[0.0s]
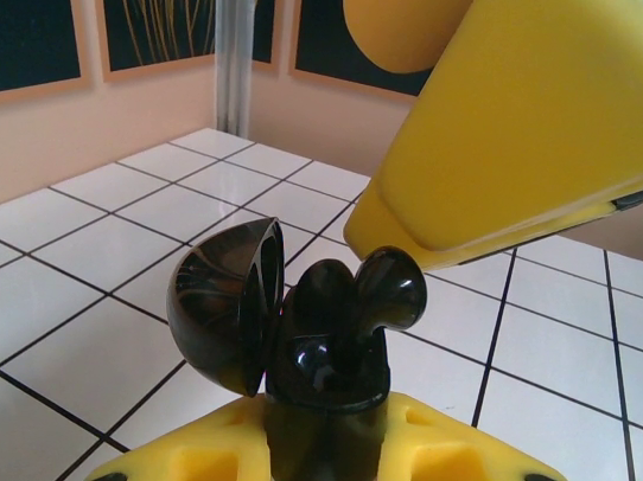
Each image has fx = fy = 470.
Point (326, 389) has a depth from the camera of 6.9 centimetres.
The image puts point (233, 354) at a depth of 7.1 centimetres.
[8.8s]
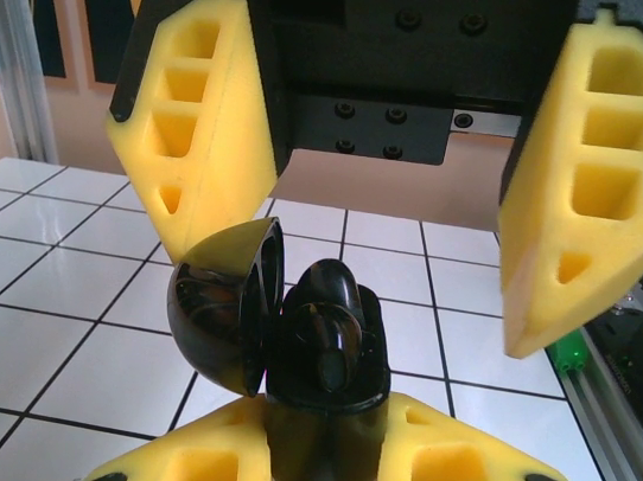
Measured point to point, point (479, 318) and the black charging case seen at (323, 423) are 43.4 centimetres apart.
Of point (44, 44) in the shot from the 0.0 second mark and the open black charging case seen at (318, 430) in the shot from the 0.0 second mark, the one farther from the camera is point (44, 44) in the shot from the 0.0 second mark.
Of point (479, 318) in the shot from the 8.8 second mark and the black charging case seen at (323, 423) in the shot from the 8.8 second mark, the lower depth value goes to the black charging case seen at (323, 423) in the shot from the 8.8 second mark.
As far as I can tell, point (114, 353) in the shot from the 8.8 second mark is 36.8 centimetres from the camera.
